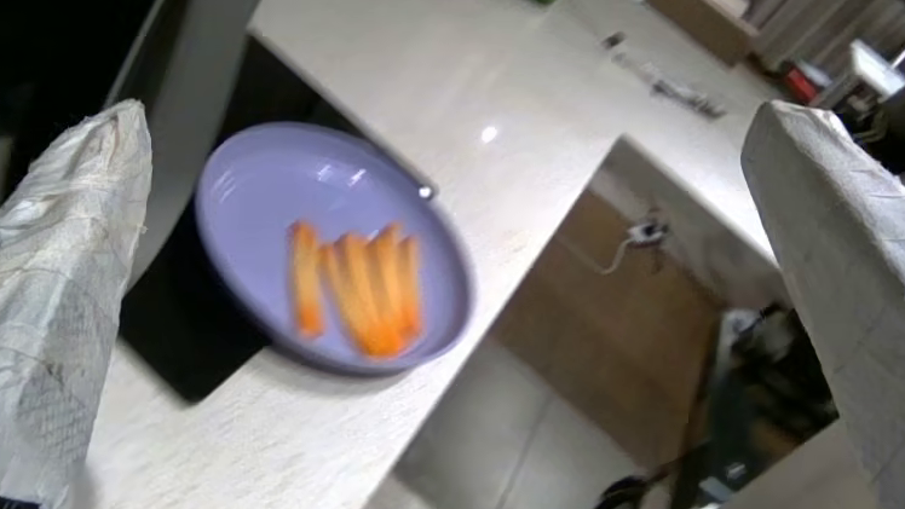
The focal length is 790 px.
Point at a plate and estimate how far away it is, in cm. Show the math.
Pixel: (289, 172)
Endpoints: (246, 129), (416, 364)
Apparent size = √((416 - 246)² + (364 - 129)²) = 290 px
Actual size ≈ 19.2 cm
Distance = focal length · actual size / apparent size = 790 · 19.2 / 290 = 52.3 cm
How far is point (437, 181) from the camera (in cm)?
67.2
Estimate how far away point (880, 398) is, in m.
0.088
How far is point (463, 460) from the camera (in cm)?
144.2
